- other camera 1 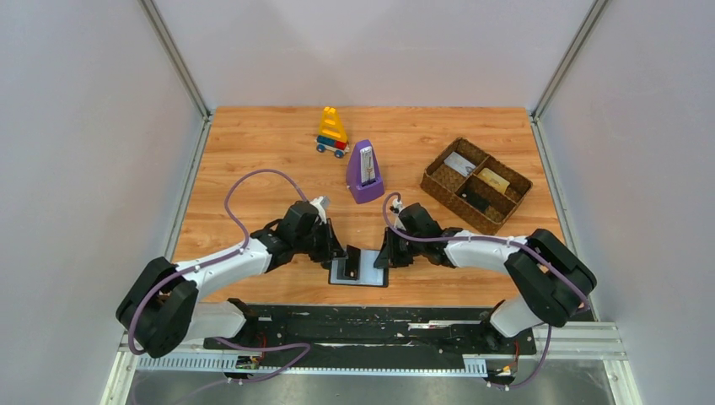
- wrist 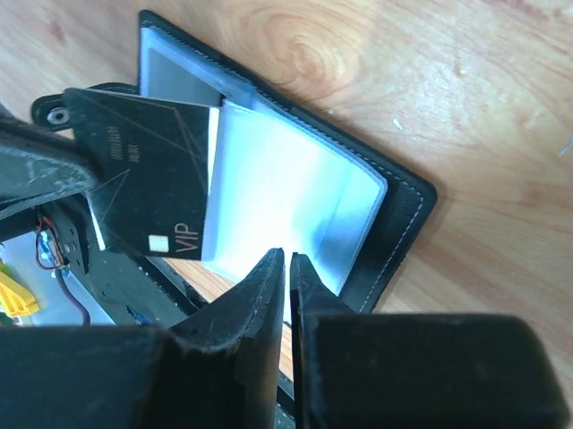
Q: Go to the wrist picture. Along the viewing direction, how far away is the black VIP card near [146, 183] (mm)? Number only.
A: 159
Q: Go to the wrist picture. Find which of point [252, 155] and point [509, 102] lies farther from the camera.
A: point [252, 155]
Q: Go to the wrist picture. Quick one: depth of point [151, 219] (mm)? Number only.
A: 169
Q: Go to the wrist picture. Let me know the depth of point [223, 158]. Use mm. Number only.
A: 153
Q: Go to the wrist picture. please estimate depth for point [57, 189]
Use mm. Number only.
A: 148
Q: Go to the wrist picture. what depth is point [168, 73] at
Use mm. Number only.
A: 166
